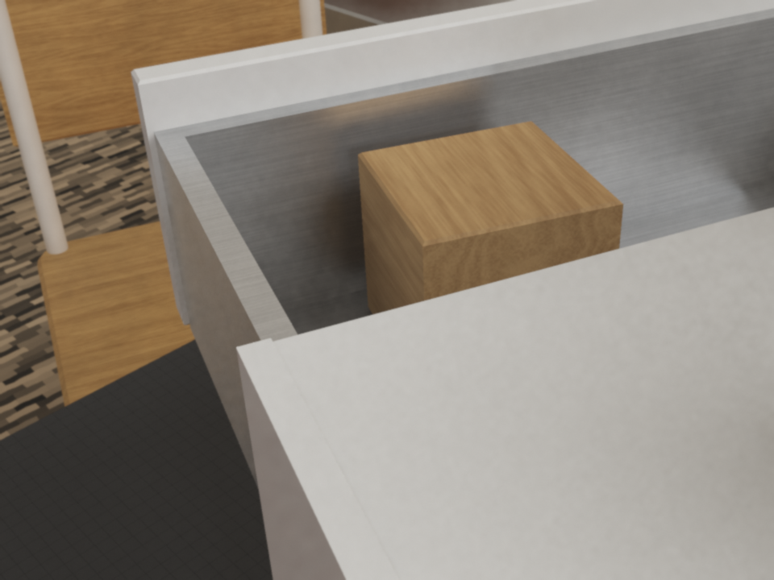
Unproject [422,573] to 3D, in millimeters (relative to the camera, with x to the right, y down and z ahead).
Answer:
(5, 38, 135)

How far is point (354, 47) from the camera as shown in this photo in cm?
32.8

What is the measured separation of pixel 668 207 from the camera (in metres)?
0.405

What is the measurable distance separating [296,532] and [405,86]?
20.4 centimetres

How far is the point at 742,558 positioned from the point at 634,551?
1.4 centimetres

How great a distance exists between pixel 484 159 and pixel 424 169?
1.9 centimetres

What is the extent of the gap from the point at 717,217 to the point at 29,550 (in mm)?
394

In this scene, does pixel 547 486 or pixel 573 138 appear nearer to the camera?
pixel 547 486

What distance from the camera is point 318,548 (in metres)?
0.149

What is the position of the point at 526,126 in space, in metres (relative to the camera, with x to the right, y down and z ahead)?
(0.045, -0.053, 0.334)

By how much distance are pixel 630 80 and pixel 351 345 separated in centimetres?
22.7

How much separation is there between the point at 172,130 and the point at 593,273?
169mm

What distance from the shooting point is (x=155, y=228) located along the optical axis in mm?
1407

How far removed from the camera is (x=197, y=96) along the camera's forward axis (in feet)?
1.038

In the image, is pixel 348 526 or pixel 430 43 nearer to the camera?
pixel 348 526

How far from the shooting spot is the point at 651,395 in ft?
0.535

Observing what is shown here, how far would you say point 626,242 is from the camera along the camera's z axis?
0.387 m

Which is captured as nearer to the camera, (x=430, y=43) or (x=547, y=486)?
(x=547, y=486)

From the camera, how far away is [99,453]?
24.14 inches

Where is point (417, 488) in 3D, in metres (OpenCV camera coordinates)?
(0.004, 0.029, 0.148)

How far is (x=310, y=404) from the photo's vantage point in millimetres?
165

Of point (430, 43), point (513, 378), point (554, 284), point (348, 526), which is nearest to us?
point (348, 526)

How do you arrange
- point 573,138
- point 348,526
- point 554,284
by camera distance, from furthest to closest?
point 573,138 → point 554,284 → point 348,526
